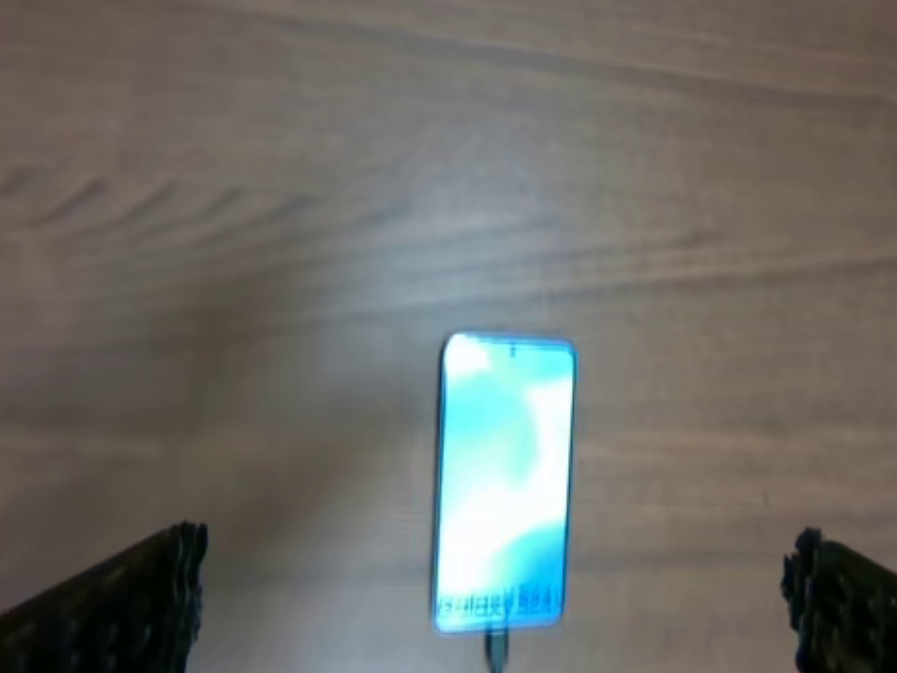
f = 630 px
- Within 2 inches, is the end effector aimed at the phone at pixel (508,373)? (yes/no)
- No.
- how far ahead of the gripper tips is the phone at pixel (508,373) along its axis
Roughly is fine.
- ~9 inches.
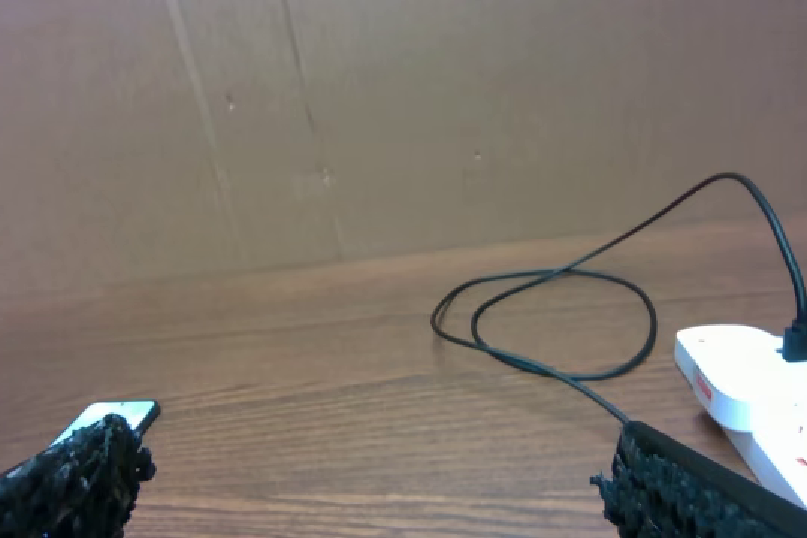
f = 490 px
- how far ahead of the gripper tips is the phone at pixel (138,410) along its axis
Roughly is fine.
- ~10 inches.
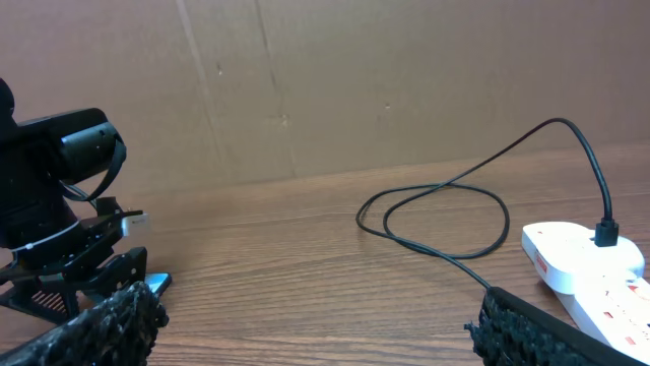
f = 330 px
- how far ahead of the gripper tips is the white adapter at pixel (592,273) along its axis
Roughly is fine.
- ~5 inches.
